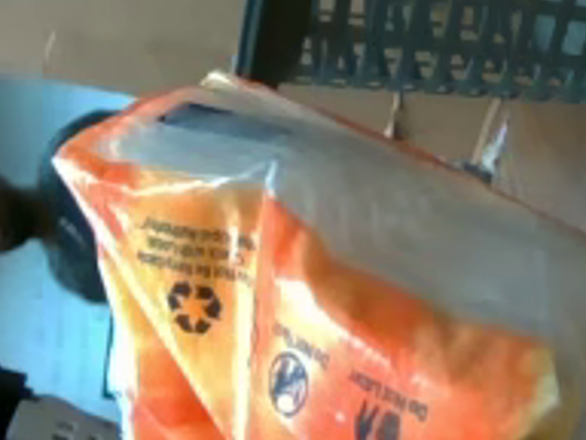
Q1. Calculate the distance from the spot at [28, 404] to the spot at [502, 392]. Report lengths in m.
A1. 0.444

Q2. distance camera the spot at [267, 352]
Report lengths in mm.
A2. 89

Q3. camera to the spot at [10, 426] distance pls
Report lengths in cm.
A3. 48.3

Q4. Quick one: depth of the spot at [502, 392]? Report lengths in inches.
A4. 2.9

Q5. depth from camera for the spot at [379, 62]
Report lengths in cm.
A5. 60.3

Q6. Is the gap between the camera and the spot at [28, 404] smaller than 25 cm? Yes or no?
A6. no

